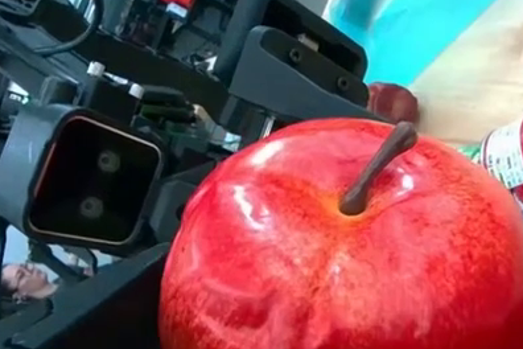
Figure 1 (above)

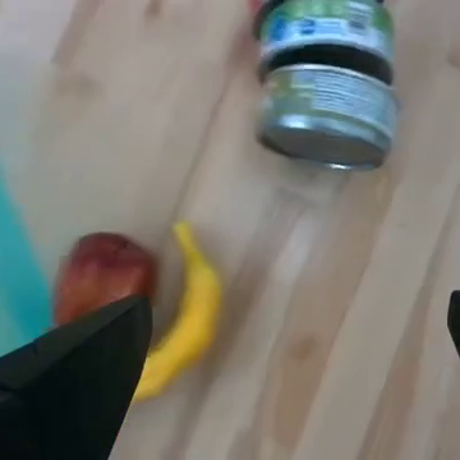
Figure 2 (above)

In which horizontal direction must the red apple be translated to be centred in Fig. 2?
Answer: right
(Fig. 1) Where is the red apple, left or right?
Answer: right
